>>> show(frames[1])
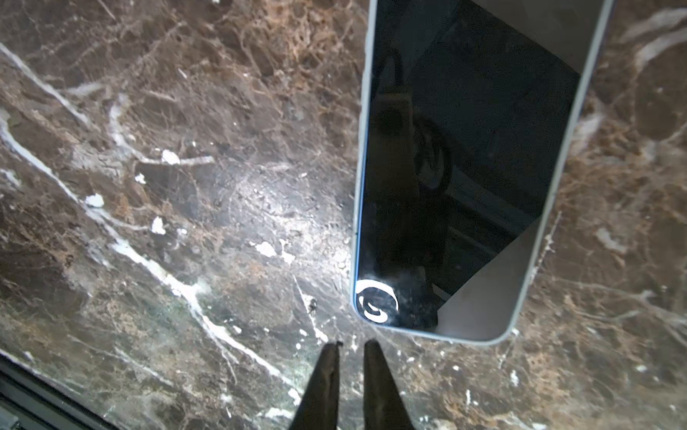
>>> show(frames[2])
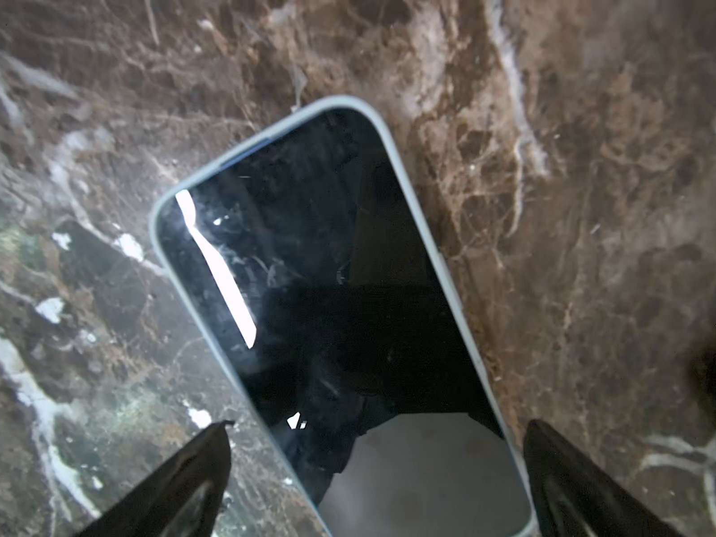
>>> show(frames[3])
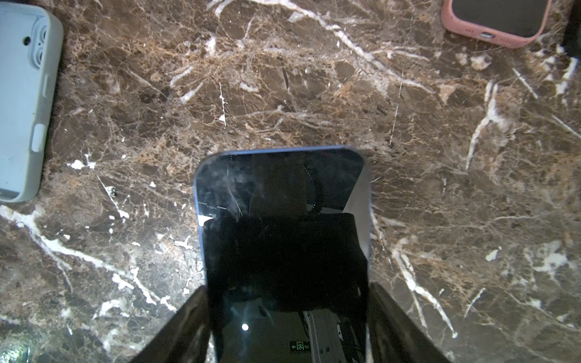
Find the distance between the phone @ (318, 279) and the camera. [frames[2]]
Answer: 9.6cm
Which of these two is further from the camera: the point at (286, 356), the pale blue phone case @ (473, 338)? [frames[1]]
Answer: The point at (286, 356)
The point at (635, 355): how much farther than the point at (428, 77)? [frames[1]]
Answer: 2.7cm
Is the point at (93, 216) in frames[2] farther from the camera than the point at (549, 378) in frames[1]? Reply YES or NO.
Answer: NO
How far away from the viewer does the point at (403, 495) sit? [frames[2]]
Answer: 11.9cm
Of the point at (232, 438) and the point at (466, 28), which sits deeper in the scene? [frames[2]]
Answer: The point at (232, 438)
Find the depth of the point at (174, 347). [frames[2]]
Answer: 11.2cm
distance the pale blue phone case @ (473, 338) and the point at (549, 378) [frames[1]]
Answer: 4.6cm
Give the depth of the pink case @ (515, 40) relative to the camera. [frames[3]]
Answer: 15.7cm
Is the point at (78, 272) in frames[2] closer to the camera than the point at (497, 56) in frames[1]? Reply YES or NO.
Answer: NO
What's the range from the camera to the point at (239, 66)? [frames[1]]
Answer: 11.1cm
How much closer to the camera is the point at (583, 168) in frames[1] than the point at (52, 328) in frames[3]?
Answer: 7.1cm
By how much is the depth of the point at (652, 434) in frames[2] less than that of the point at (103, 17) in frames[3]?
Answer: 7.0cm
